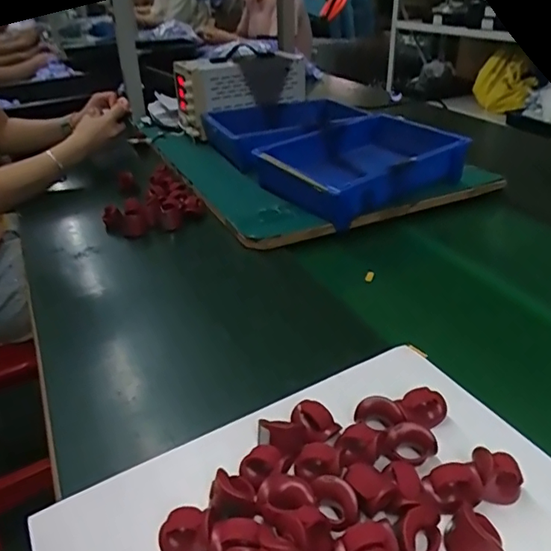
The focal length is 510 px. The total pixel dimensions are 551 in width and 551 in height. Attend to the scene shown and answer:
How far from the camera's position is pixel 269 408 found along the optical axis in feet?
1.524

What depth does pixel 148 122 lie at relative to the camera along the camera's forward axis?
1208mm

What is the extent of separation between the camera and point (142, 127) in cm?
119.0

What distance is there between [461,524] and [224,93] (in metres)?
0.880

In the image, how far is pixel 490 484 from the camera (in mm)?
364

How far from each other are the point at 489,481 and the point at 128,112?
3.299 ft

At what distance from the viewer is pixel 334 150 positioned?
897 mm

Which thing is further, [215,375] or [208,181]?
[208,181]

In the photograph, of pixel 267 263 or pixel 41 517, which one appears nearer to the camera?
pixel 41 517

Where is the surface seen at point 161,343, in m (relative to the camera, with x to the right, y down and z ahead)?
(-0.186, 0.111, 0.842)

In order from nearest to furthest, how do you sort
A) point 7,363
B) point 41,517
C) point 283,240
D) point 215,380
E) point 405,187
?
point 41,517
point 283,240
point 405,187
point 215,380
point 7,363

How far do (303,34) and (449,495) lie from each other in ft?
6.700

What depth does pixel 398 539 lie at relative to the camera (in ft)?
1.098

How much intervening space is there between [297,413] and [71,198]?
27.45 inches

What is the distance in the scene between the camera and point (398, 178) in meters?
0.770

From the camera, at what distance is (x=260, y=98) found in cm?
106.2

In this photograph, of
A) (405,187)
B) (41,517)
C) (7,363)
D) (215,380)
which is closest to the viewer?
(41,517)

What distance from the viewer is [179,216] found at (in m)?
0.769

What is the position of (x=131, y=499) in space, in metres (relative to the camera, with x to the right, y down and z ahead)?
(-0.119, 0.184, 0.425)

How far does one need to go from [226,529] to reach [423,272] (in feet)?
1.845

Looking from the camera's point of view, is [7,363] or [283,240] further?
[7,363]

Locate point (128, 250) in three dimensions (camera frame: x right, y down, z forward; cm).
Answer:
(-21.9, -3.7, 76.9)

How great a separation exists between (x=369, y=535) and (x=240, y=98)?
0.893 metres
